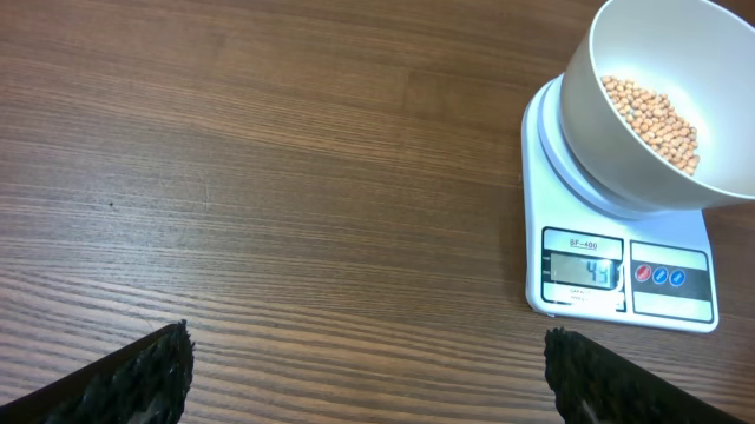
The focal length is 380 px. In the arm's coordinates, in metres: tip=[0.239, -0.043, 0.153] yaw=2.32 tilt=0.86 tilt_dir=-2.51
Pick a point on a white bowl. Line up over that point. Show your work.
White bowl: at (669, 42)
Spot straight below the gripper: (340, 362)
Offset right in the image ≈ 0.247 m
Offset up in the image ≈ 0.239 m
Image right, in the arm's axes = (cos(yaw), sin(yaw)) = (cos(2.32), sin(2.32)) = (-0.681, 0.732)
Image up, in the arm's axes = (-sin(yaw), cos(yaw)) = (-0.732, -0.681)
Move = offset right × image right + offset up × image up = 0.247 × (-0.681, 0.732) + 0.239 × (-0.732, -0.681) = (-0.343, 0.018) m
New position = tip + move = (0.239, -0.043) + (-0.343, 0.018) = (-0.104, -0.025) m
Length of the move = √((-0.343)² + 0.018²) = 0.343 m
Lined up to begin with (within 0.02 m)? 0.343 ≥ 0.02, so no
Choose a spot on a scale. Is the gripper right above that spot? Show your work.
Scale: at (619, 264)
Spot straight below the gripper: (340, 362)
Offset right in the image ≈ 0.205 m
Offset up in the image ≈ 0.070 m
Image right, in the arm's axes = (cos(yaw), sin(yaw)) = (cos(2.32), sin(2.32)) = (-0.681, 0.732)
Image up, in the arm's axes = (-sin(yaw), cos(yaw)) = (-0.732, -0.681)
Move = offset right × image right + offset up × image up = 0.205 × (-0.681, 0.732) + 0.070 × (-0.732, -0.681) = (-0.191, 0.102) m
New position = tip + move = (0.239, -0.043) + (-0.191, 0.102) = (0.048, 0.059) m
Length of the move = √((-0.191)² + 0.102²) = 0.217 m
Lined up (within 0.02 m)? 0.217 ≥ 0.02, so no
